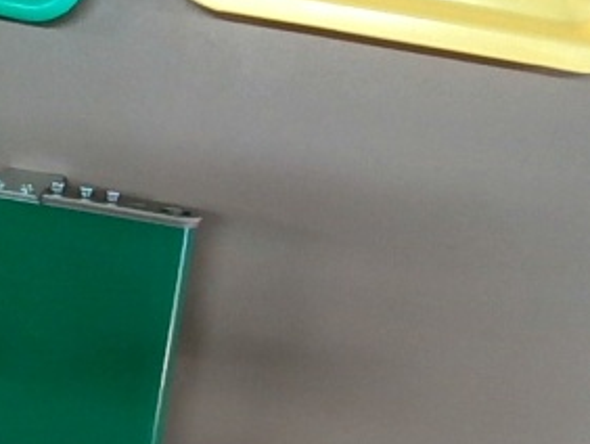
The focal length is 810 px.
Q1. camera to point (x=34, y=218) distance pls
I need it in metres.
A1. About 0.411 m.

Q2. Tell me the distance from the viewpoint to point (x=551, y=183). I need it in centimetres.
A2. About 48.6 cm.

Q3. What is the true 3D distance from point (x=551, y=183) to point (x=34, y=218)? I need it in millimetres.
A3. About 292 mm.

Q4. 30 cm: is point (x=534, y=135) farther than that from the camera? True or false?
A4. True.

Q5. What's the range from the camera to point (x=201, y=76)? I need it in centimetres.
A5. About 46.5 cm.

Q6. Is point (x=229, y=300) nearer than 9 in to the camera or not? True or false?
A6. False.

